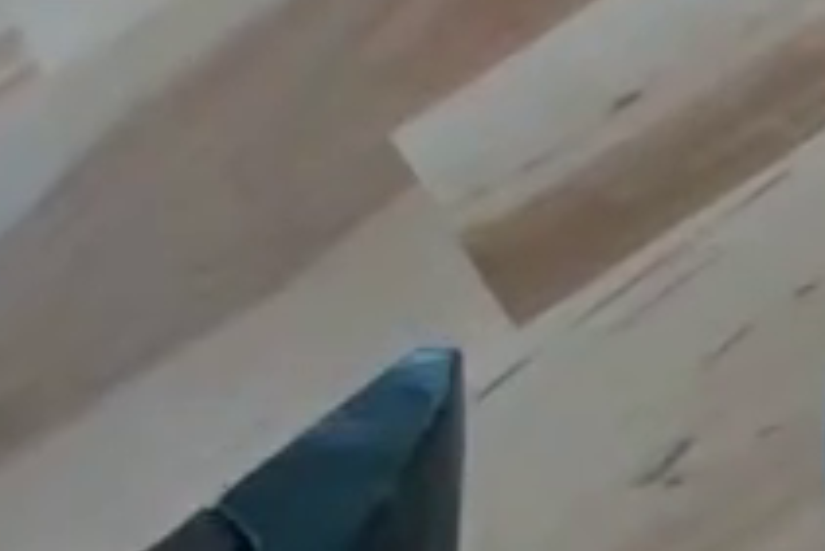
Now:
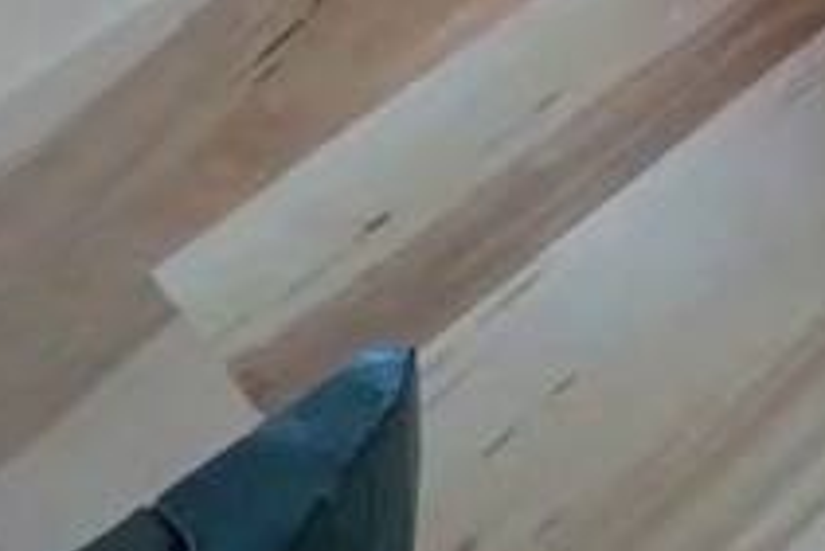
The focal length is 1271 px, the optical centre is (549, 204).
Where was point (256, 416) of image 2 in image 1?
[486, 292]
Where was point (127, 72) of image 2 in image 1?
out of view
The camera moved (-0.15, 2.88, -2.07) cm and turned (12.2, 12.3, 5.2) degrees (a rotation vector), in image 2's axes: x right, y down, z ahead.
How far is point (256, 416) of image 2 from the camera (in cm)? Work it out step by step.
In image 1: (486, 292)
Lens distortion: small
With the camera's turn undone = (486, 292) rotated by (-12.2, -12.3, -5.2) degrees = (218, 600)
Shift in y = 600 - 416 = 184 px
Pixels from centre = 600 - 204 = 396 px
Depth = (focal length · move down - pixels from centre · move ahead) / shift = (1271 · 2.88 - 396 · (-2.07)) / 184 = (3660.48 - (-819.72)) / 184 = 4480.2 / 184 = 24.3 cm
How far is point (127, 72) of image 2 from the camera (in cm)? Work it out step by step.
In image 1: out of view, so can't triangulate
Estimated depth ≈ 25.2 cm
